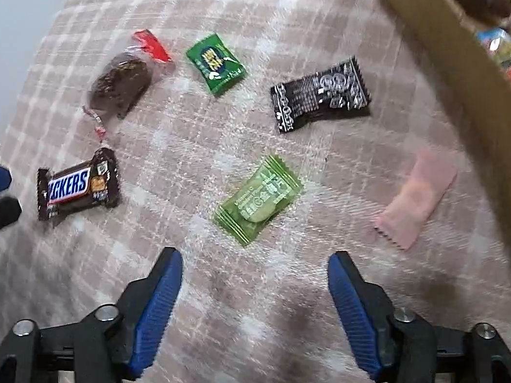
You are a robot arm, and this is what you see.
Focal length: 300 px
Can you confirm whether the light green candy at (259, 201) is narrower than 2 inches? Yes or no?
Yes

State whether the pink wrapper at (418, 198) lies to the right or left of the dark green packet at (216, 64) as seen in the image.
Right

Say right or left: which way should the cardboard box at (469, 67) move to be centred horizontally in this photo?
Left

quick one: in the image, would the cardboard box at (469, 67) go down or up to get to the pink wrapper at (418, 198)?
Down

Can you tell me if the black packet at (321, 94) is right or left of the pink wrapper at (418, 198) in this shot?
Left

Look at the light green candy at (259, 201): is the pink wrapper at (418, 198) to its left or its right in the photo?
Right

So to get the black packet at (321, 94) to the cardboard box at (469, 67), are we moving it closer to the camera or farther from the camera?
Closer

